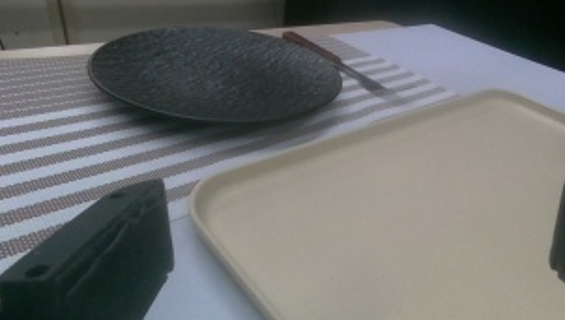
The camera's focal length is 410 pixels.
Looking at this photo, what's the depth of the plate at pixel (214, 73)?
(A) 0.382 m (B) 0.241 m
(A)
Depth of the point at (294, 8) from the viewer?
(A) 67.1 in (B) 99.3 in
(A)
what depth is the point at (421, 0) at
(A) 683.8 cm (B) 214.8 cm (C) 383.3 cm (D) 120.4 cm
(D)
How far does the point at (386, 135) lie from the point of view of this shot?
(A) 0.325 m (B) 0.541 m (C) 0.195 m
(A)
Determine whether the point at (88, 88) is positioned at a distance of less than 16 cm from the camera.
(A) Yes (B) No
(B)
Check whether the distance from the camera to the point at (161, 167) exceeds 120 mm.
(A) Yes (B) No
(A)
